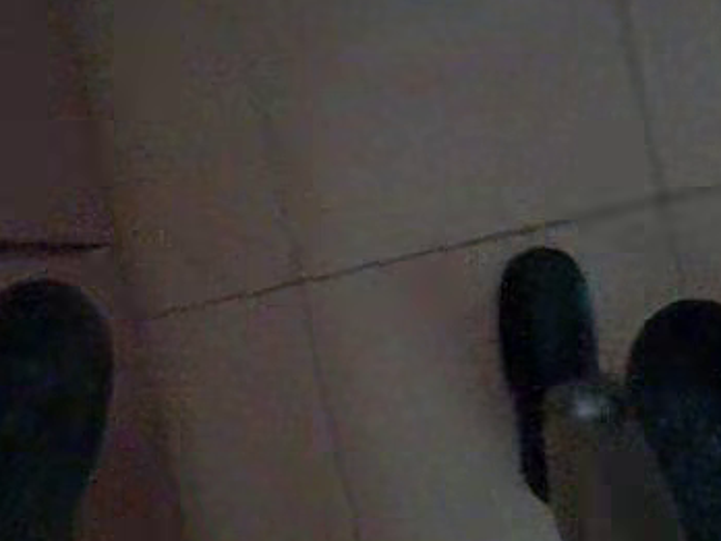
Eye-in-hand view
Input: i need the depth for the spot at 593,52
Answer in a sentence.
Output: The estimated depth of the spot at 593,52 from the camera is 0.637 metres.
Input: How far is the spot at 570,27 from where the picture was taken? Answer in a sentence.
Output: The spot at 570,27 has a depth from the camera of 0.638 metres.
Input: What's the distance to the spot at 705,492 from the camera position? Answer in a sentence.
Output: The distance from the camera to the spot at 705,492 is 0.083 metres.
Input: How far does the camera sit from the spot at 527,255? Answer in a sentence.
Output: The spot at 527,255 appears at a camera distance of 0.644 metres.
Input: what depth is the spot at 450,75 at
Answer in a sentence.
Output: The z-distance from the camera to the spot at 450,75 is 0.647 metres.
